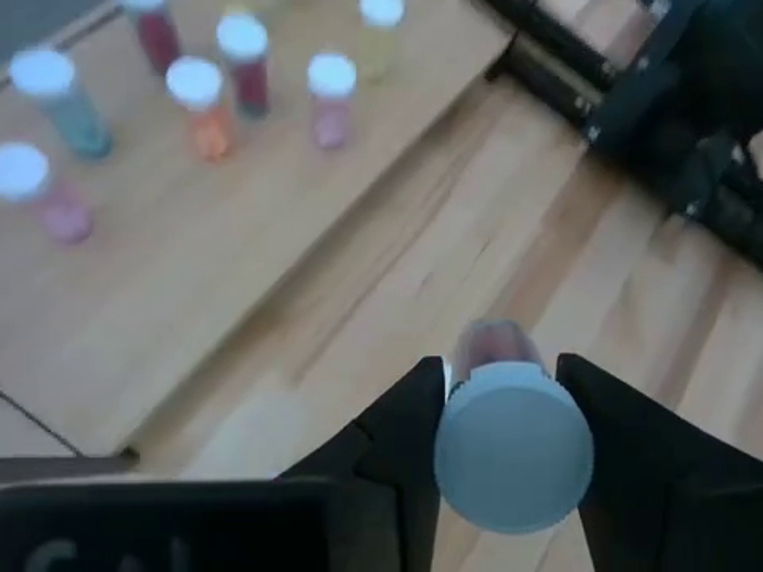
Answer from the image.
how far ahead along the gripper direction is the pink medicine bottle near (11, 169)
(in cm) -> 13.9 cm
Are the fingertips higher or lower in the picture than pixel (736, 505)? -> Higher
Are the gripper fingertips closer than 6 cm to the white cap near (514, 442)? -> Yep
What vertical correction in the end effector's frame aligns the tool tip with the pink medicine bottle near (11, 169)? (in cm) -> Up 2.9 cm
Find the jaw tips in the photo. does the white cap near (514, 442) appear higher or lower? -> Lower
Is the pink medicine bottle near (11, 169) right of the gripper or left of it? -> Left
